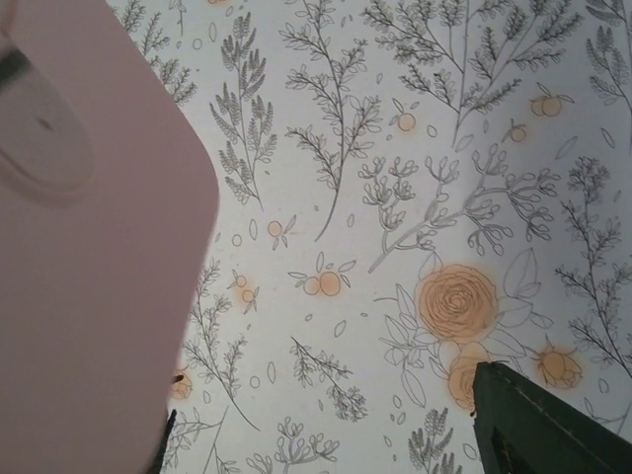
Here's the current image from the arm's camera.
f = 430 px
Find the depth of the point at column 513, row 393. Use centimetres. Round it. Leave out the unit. 8
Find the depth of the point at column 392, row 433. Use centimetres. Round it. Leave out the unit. 22
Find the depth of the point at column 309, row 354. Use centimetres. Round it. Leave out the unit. 23
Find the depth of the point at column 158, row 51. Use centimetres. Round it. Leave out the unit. 25
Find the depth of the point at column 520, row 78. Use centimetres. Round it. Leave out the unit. 21
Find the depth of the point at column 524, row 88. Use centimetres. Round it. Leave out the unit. 21
